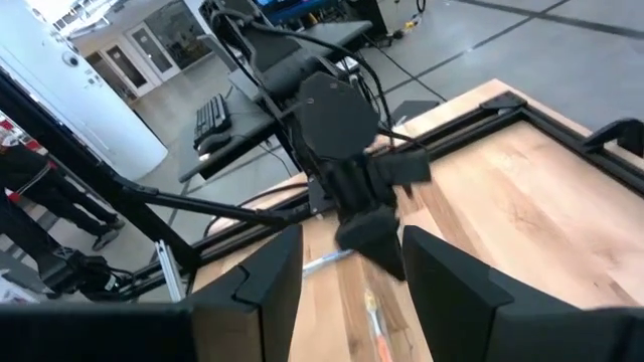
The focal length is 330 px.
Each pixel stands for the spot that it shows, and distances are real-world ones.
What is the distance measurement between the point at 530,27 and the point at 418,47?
105.6cm

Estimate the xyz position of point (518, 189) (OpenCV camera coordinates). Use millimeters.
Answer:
(293, 11, 483)

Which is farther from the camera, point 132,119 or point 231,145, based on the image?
point 132,119

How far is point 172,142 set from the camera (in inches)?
169.62

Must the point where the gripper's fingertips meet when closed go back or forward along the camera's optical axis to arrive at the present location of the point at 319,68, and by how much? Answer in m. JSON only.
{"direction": "forward", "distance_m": 0.235}

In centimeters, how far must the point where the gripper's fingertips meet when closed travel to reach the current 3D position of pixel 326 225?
52.2

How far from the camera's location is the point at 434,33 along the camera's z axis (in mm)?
3494

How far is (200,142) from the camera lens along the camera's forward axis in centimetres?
112.1

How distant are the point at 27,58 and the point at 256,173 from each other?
2.623 meters

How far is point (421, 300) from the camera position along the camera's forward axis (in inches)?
3.50

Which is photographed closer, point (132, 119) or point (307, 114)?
point (307, 114)

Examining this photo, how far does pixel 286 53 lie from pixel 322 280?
0.350 metres

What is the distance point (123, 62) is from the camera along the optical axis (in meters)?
4.835

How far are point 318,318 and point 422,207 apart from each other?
24.3 cm

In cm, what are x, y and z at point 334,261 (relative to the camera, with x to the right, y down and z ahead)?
(2.1, 13.5, 54.9)

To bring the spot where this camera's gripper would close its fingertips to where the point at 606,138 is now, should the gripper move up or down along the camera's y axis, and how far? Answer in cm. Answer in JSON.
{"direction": "up", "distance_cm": 7.9}

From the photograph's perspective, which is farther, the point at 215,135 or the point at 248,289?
the point at 215,135

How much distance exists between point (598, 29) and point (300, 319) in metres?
2.863

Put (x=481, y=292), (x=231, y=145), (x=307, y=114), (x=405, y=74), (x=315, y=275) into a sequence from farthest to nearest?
(x=405, y=74)
(x=231, y=145)
(x=315, y=275)
(x=307, y=114)
(x=481, y=292)

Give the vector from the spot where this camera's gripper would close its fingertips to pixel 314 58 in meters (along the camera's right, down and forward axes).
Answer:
(-0.019, -0.148, 0.234)

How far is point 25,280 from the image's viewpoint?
8.348ft

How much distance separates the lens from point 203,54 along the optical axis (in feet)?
17.404

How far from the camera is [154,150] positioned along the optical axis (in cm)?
407.0

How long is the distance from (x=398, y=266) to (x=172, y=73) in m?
5.736

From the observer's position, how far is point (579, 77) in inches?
76.08

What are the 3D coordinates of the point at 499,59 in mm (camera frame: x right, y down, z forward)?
(1378, -949, 2515)

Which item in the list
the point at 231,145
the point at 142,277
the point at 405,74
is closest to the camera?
the point at 142,277
